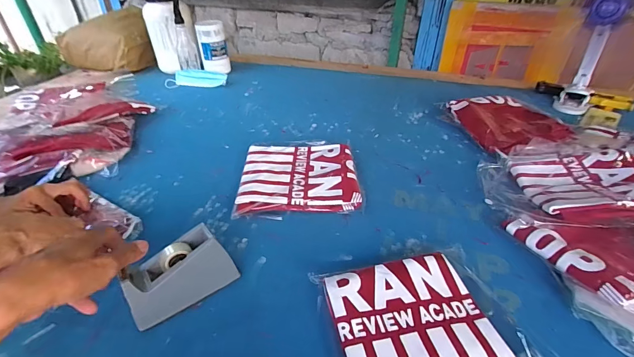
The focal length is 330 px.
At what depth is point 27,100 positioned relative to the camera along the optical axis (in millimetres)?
986

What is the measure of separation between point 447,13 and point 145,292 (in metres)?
1.367

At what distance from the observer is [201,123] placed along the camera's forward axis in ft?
2.913

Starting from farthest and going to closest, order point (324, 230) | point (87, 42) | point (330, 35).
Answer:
point (330, 35), point (87, 42), point (324, 230)

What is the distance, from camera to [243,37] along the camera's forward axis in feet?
5.111

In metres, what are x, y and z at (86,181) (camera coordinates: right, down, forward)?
(-0.475, 0.006, 0.678)

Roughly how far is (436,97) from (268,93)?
537mm

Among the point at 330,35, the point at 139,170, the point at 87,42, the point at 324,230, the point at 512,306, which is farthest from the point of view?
the point at 330,35

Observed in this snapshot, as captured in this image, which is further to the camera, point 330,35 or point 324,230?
point 330,35

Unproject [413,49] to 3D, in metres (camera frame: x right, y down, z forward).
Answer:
(0.416, -0.553, 1.415)

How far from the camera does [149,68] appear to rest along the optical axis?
1255 mm

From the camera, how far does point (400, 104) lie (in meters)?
1.013

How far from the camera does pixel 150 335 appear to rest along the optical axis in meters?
0.421

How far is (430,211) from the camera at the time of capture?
24.46 inches

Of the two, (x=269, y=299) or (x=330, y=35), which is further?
(x=330, y=35)

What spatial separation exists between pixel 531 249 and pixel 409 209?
0.662 feet

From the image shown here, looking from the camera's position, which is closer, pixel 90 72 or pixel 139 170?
pixel 139 170

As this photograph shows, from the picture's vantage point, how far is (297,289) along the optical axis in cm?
47.9

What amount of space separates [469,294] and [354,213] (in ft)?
0.745

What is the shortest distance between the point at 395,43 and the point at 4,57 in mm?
1502

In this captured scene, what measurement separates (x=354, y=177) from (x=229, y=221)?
0.829 feet

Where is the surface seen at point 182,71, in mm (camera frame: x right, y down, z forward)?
(-468, -373, 1144)

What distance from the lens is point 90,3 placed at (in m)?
1.788
